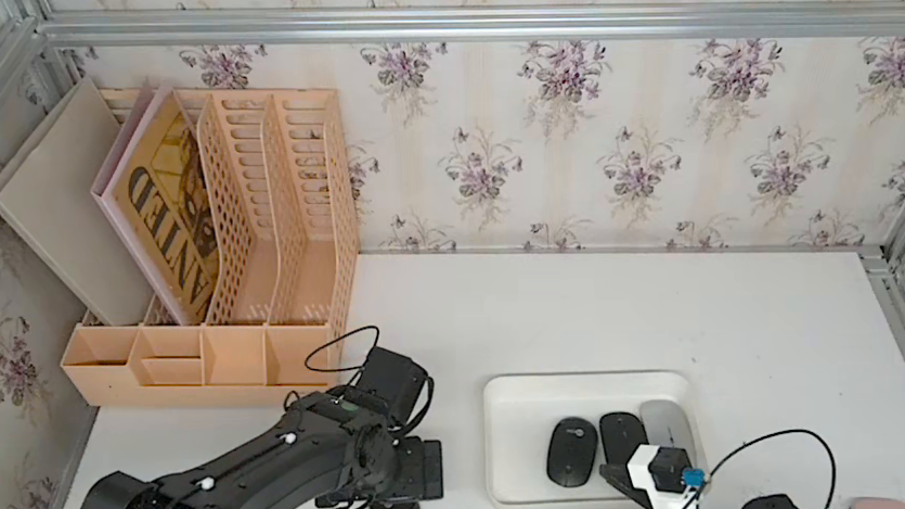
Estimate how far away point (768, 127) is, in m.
1.12
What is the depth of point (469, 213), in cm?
121.6
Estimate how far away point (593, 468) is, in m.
0.97
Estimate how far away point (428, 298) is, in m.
1.18
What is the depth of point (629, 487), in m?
0.81
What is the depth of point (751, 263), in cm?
123.7
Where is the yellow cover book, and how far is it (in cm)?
(159, 194), 96.6 cm
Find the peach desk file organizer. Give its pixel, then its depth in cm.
(203, 244), 106.6 cm
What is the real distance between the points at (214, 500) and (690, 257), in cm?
92.8
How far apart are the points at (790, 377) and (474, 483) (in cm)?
46.0
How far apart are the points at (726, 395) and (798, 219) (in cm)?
34.9
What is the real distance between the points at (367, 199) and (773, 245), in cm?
64.8
